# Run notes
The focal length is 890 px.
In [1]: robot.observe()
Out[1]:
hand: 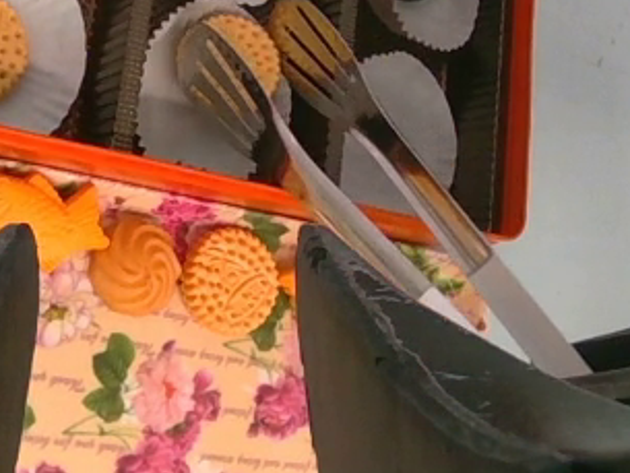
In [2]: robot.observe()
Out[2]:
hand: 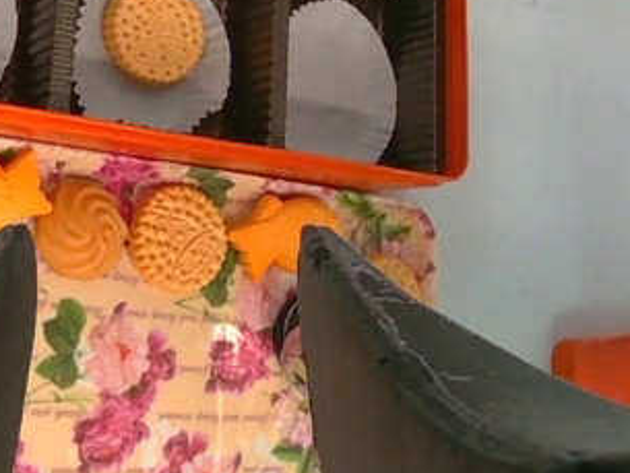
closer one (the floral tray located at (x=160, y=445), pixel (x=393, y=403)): pixel (x=393, y=403)
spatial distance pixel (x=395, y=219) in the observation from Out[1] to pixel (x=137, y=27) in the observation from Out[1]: 14.9 cm
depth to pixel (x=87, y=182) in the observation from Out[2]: 37.0 cm
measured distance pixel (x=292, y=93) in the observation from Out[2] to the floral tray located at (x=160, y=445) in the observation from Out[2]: 17.9 cm
